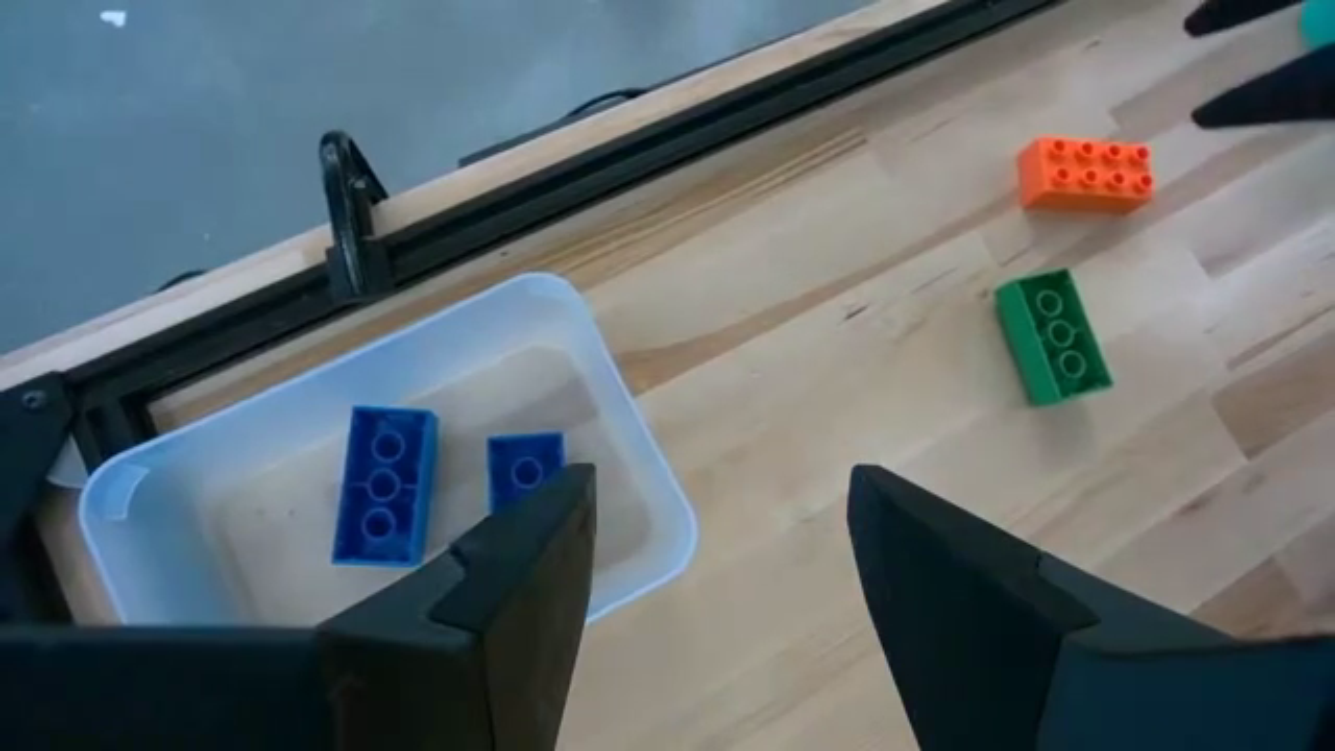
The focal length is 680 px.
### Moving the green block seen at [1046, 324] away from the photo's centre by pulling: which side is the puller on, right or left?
Right

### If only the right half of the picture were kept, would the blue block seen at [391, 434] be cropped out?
Yes

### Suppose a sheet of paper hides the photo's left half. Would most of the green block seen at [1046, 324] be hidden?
No

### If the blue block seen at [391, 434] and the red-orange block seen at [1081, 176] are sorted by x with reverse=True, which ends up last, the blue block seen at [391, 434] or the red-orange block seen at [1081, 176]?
The blue block

